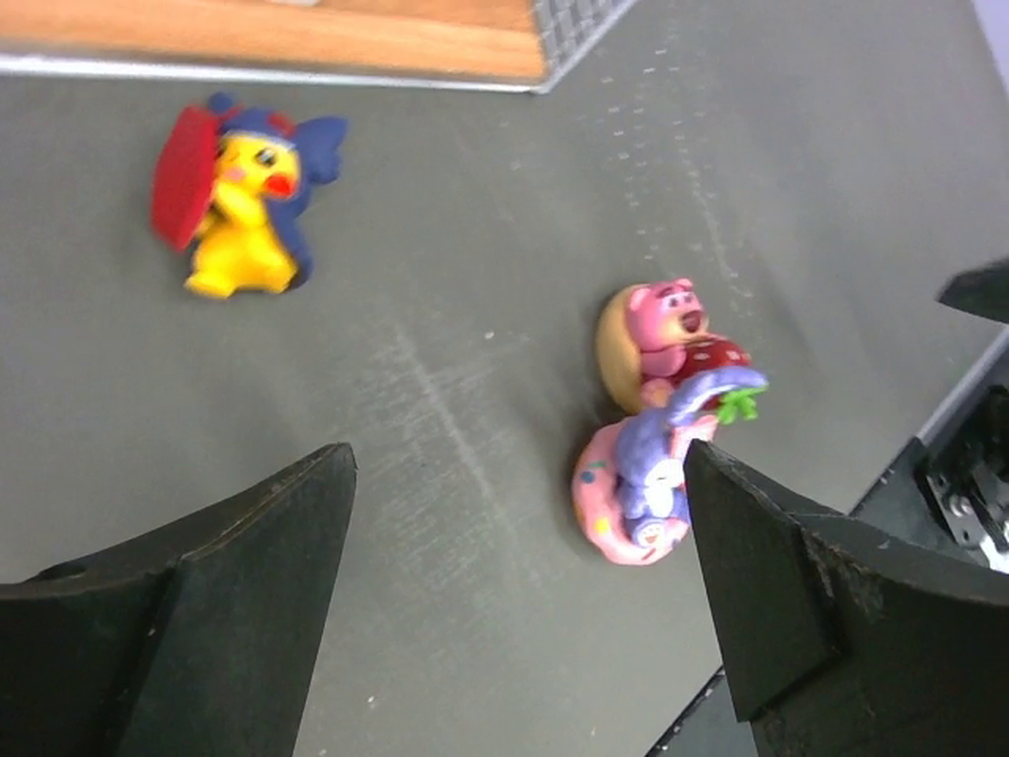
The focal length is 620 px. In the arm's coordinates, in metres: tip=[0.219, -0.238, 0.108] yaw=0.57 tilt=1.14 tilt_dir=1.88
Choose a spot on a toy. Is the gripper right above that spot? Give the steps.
Toy: pixel (237, 172)
Where the gripper would land: (399, 476)
Error right in the image ≈ -0.065 m
Error up in the image ≈ 0.087 m
Image right, in the arm's axes = (cos(yaw), sin(yaw)) = (cos(0.57), sin(0.57)) = (0.842, 0.540)
Image up, in the arm's axes = (-sin(yaw), cos(yaw)) = (-0.540, 0.842)
Move = error right × image right + error up × image up = -0.065 × (0.842, 0.540) + 0.087 × (-0.540, 0.842) = (-0.102, 0.038) m
Goal = tip + move = (0.219, -0.238) + (-0.102, 0.038) = (0.117, -0.200) m
Distance to move = √((-0.102)² + 0.038²) = 0.109 m
Lined up (within 0.02 m)? 0.109 ≥ 0.02, so no
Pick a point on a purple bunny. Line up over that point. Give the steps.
Purple bunny: pixel (650, 477)
Where the gripper would land: (399, 476)
Error right in the image ≈ 0.085 m
Error up in the image ≈ 0.000 m
Image right, in the arm's axes = (cos(yaw), sin(yaw)) = (cos(0.57), sin(0.57)) = (0.842, 0.540)
Image up, in the arm's axes = (-sin(yaw), cos(yaw)) = (-0.540, 0.842)
Move = error right × image right + error up × image up = 0.085 × (0.842, 0.540) + 0.000 × (-0.540, 0.842) = (0.072, 0.046) m
Goal = tip + move = (0.219, -0.238) + (0.072, 0.046) = (0.291, -0.192) m
Distance to move = √(0.072² + 0.046²) = 0.085 m
Lined up before the move (within 0.02 m)? 0.085 ≥ 0.02, so no
